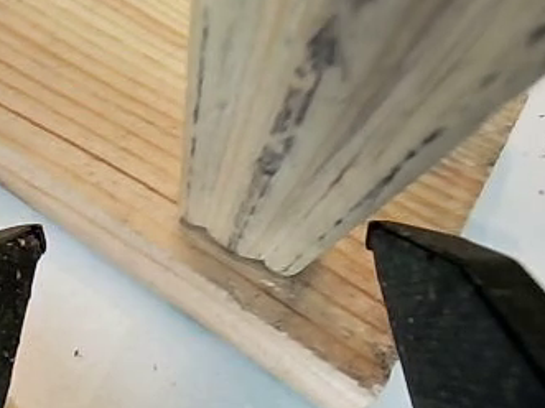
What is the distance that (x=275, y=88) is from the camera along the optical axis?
0.08m

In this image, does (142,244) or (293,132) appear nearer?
(293,132)

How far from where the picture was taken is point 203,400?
0.440 feet

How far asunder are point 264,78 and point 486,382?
0.05 meters

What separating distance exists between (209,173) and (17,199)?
0.08 metres

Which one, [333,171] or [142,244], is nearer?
[333,171]

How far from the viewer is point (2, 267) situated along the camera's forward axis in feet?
0.25

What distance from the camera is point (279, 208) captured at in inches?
4.13

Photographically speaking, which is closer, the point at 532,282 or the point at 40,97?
the point at 532,282

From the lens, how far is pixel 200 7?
0.243ft

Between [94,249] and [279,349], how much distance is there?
6.3cm

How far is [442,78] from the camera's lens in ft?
0.22

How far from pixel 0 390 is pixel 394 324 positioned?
6.7 centimetres

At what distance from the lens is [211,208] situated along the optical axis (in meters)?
0.12

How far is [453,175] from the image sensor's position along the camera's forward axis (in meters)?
0.16

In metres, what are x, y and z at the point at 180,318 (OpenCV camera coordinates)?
(-0.027, 0.034, 0.144)

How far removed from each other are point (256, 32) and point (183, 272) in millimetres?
75

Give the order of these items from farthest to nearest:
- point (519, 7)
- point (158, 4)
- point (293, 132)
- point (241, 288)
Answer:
point (158, 4) → point (241, 288) → point (293, 132) → point (519, 7)

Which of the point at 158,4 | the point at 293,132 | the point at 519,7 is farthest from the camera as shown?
the point at 158,4

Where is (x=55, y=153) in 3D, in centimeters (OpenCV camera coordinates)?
(-6.3, -1.5, 13.7)

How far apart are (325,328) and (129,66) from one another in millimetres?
105

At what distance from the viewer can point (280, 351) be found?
127mm

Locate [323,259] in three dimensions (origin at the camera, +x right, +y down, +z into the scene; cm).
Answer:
(1.3, 1.5, 13.7)
